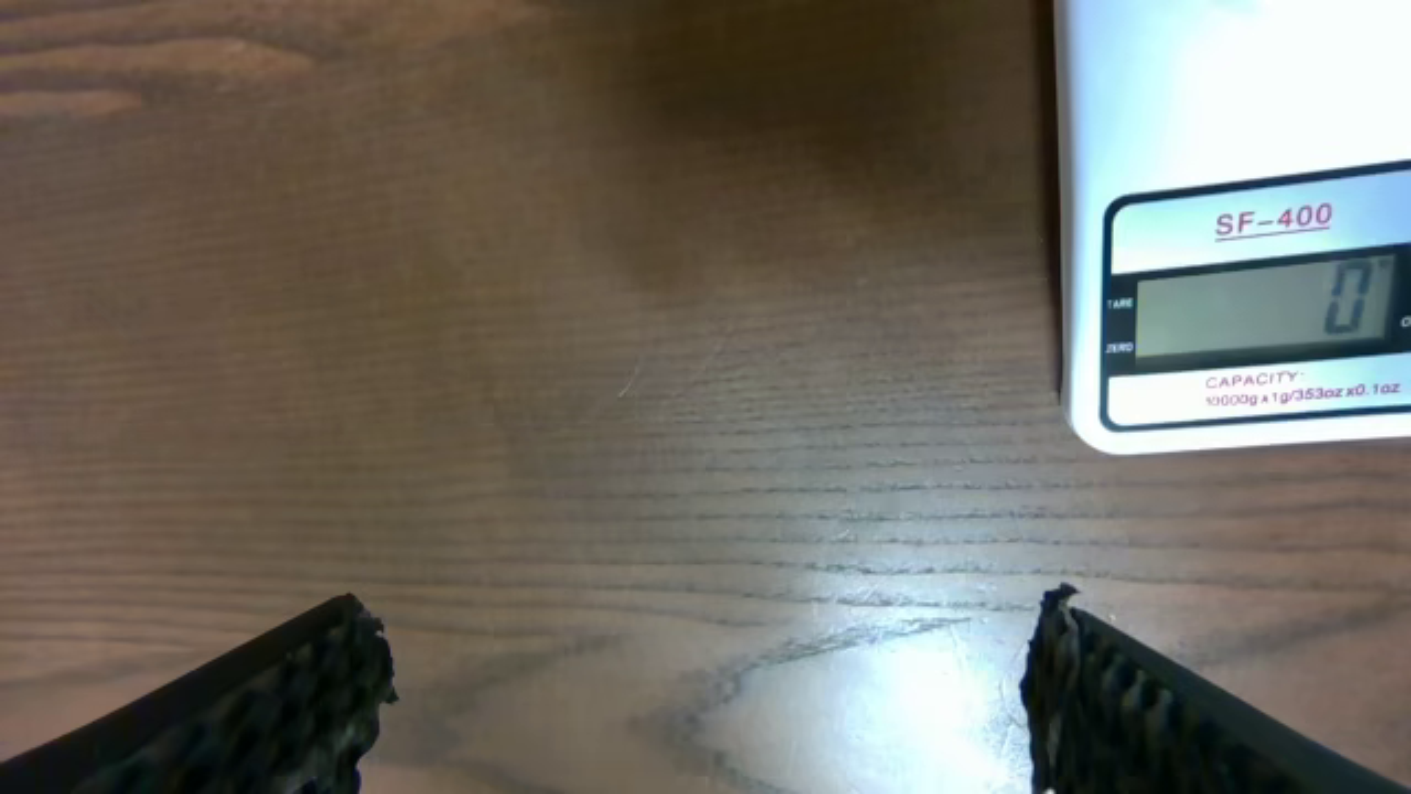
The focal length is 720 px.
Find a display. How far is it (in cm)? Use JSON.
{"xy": [1319, 301], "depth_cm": 15.5}
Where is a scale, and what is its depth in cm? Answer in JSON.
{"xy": [1237, 100], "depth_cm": 14.7}
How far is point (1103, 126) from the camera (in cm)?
15.2
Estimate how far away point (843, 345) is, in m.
0.193
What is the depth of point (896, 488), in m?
0.198
